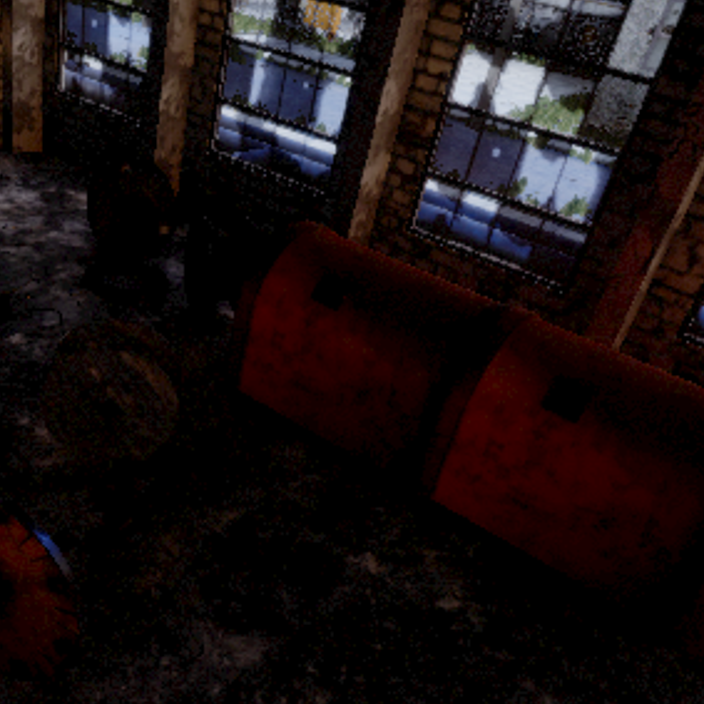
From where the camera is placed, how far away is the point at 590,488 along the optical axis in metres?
8.60

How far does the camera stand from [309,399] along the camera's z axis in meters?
10.2

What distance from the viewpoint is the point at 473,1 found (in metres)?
12.6

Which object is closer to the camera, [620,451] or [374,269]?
[620,451]

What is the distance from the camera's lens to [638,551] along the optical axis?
8507 mm

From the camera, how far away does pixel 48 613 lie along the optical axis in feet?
18.2

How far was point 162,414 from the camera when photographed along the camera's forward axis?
8.81 m

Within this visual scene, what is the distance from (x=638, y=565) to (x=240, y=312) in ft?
17.8

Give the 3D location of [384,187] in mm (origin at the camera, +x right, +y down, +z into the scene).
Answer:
(424, -2699, 14102)

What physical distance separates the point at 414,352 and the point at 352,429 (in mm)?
1313

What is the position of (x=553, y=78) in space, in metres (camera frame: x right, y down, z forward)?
(10.69, -14.93, 48.82)

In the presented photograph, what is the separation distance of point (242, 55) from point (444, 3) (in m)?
24.1

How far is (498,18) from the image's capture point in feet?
174

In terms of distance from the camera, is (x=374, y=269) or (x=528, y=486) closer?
(x=528, y=486)

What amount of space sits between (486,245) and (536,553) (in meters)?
8.91

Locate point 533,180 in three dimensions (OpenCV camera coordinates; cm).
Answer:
(541, -520, 2693)

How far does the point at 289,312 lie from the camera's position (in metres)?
10.0

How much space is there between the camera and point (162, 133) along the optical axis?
1543 cm

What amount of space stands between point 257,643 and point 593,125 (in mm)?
32032

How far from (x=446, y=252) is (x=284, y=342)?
15.2 ft
